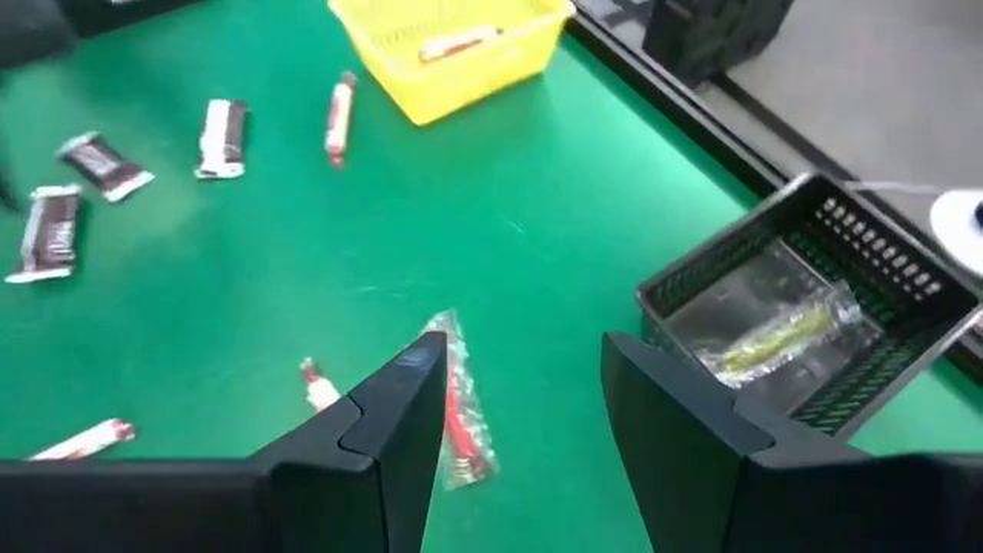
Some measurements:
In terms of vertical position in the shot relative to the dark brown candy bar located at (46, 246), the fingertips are further down.
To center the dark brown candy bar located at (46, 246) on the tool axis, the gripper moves 296 mm left and 38 mm down.
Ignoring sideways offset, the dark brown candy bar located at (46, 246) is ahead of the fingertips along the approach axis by 207 mm.
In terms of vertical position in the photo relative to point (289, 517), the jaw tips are further up.
